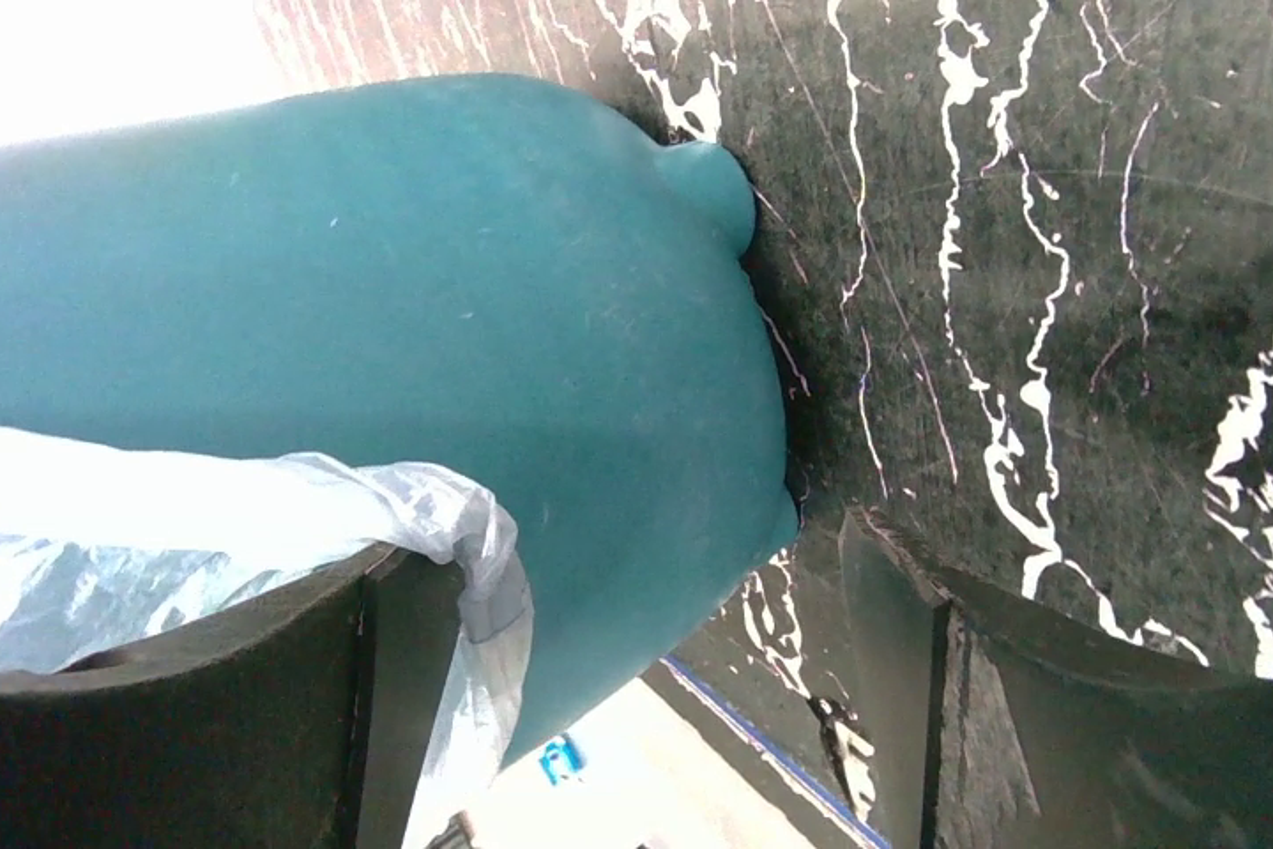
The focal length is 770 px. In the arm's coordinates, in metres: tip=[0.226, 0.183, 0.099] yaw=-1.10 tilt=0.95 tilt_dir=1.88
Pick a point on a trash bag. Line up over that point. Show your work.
Trash bag: pixel (110, 543)
Where the gripper would land: (946, 361)
Offset right in the image ≈ -0.037 m
Offset up in the image ≈ 0.016 m, after correcting for the viewing angle (in raw pixels, the point is below the landing spot)
Image right, in the arm's axes = (cos(yaw), sin(yaw)) = (cos(-1.10), sin(-1.10)) = (0.454, -0.891)
Image up, in the arm's axes = (-sin(yaw), cos(yaw)) = (0.891, 0.454)
Move = offset right × image right + offset up × image up = -0.037 × (0.454, -0.891) + 0.016 × (0.891, 0.454) = (-0.003, 0.040) m
Goal = tip + move = (0.226, 0.183) + (-0.003, 0.040) = (0.223, 0.223) m
Distance to move = √((-0.003)² + 0.040²) = 0.040 m
Lined up before the move (within 0.02 m)? 0.040 ≥ 0.02, so no
